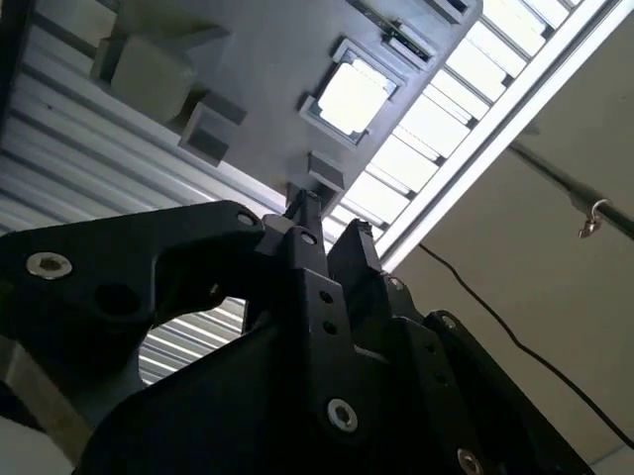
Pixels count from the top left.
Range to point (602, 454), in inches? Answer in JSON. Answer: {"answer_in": 85.2}
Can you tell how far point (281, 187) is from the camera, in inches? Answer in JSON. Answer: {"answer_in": 13.7}
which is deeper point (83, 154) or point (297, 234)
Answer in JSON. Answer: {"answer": "point (83, 154)"}
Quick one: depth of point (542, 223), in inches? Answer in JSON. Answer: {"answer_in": 51.4}
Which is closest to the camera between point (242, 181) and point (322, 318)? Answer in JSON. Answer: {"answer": "point (322, 318)"}
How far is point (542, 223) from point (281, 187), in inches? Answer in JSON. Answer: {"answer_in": 48.9}
